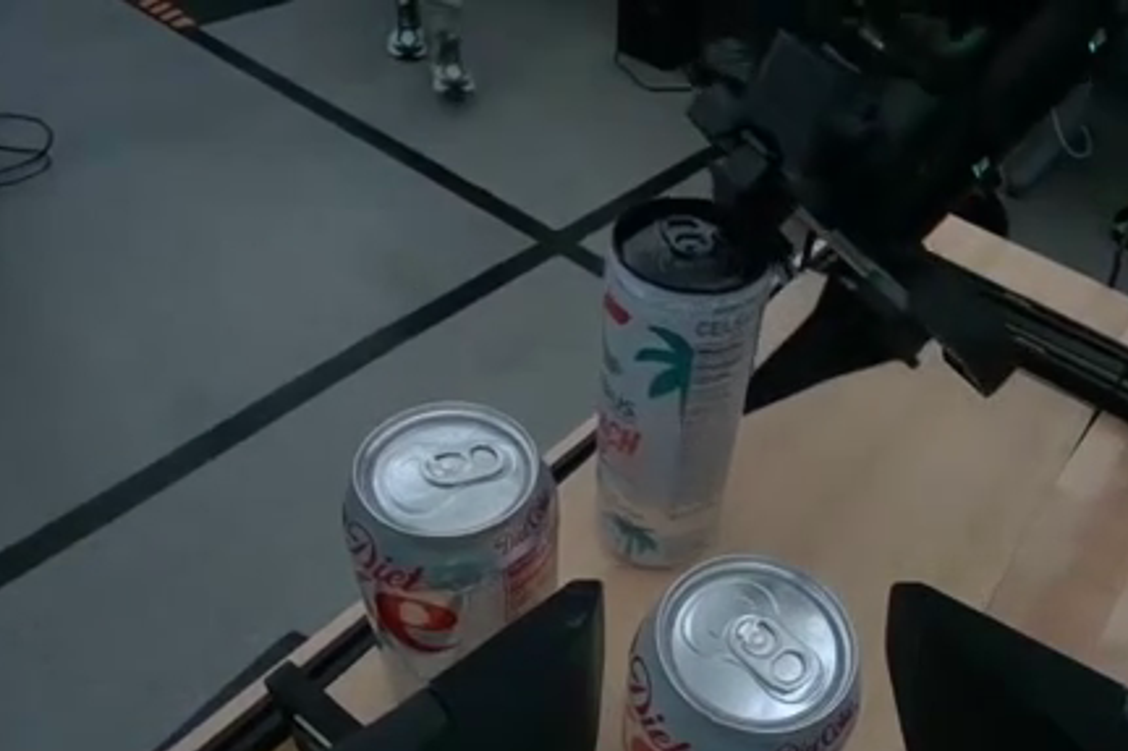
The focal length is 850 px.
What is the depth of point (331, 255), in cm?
207.5
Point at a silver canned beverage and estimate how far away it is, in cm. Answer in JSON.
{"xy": [451, 498], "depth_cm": 24.2}
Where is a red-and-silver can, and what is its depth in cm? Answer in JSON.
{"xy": [741, 655], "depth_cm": 21.9}
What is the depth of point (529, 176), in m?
2.422
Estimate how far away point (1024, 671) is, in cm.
7.9
